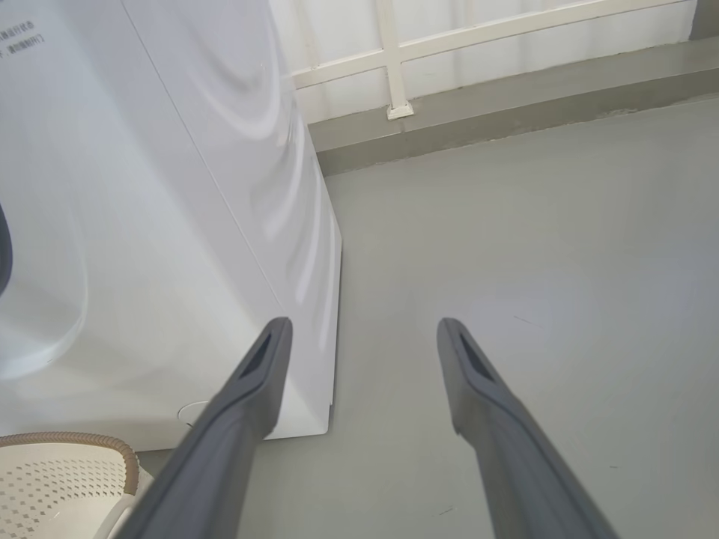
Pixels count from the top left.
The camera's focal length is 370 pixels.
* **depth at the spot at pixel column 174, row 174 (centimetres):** 22
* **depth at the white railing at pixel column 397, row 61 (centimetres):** 88
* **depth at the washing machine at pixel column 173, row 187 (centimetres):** 22
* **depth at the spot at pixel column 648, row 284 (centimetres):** 50
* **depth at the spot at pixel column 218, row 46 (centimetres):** 30
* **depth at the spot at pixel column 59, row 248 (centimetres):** 26
